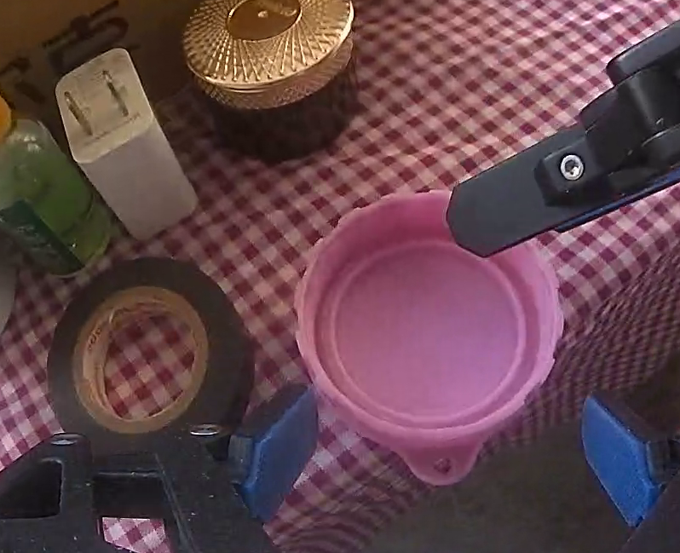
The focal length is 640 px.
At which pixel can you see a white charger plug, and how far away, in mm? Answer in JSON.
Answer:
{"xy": [122, 141], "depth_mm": 171}

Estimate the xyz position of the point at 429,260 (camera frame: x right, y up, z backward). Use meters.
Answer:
(0.025, 0.005, -0.179)

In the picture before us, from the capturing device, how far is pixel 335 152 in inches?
8.44

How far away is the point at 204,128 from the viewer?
0.225 m

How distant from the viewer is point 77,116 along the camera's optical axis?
17.1 centimetres

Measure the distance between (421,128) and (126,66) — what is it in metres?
0.100

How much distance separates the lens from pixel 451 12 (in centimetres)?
23.8

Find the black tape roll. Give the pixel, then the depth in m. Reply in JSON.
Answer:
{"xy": [152, 350], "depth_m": 0.184}

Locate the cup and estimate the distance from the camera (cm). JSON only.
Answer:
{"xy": [429, 325], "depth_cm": 17.1}

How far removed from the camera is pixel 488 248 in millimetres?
144

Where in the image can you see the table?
(620, 31)

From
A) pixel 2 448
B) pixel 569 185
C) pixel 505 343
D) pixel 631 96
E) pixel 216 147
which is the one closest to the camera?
pixel 631 96

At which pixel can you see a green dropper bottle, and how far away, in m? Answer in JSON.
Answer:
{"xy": [15, 175], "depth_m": 0.162}

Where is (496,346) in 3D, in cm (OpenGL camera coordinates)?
(4.1, -1.9, -16.3)

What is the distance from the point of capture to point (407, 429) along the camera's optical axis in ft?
0.491

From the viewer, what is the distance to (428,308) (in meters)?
0.173

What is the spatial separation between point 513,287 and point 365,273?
0.135 feet

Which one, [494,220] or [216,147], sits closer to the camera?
[494,220]

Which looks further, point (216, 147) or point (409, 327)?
point (216, 147)

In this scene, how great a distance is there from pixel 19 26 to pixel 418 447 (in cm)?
17.0

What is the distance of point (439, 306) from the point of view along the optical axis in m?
0.173

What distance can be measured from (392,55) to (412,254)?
90 millimetres

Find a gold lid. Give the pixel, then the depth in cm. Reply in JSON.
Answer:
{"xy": [271, 65], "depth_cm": 17.9}
